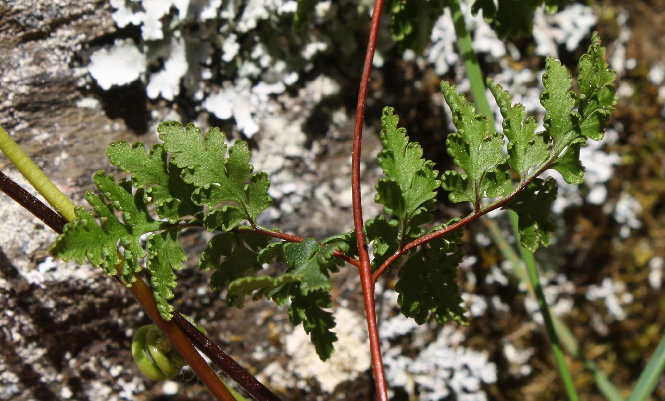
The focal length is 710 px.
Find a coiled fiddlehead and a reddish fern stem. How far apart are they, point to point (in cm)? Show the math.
Coiled fiddlehead: pixel (156, 353), depth ≈ 8.9 cm
Reddish fern stem: pixel (461, 222), depth ≈ 8.7 cm
Gap across the image ≈ 4.1 cm
Depth gap = 8.9 − 8.7 = 0.2 cm
Distance = √(gap across the image² + depth gap²) = √(4.1² + 0.2²) = 4.1 cm
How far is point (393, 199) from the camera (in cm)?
8.4
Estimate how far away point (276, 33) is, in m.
0.121
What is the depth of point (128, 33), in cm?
11.3
